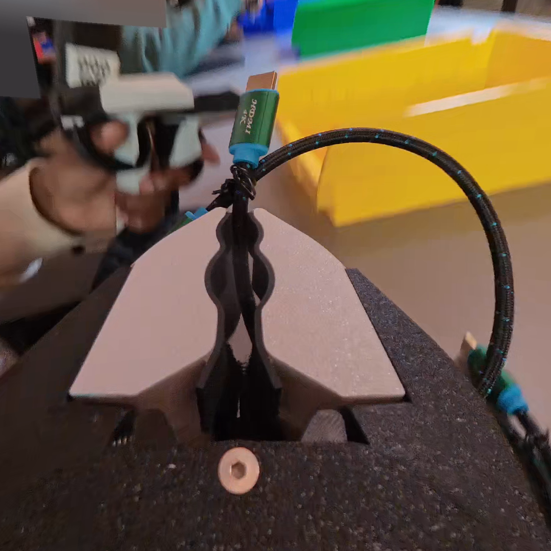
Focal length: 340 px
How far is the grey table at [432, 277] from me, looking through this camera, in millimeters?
Roughly 276 millimeters.
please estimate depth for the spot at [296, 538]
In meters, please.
Roughly 0.049 meters.
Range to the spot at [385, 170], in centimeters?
Roughly 29.5 centimeters.
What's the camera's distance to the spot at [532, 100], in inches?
Roughly 10.7 inches.
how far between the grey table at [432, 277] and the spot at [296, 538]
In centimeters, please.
Roughly 25.7 centimeters.
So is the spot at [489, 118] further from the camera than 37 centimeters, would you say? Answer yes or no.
No.
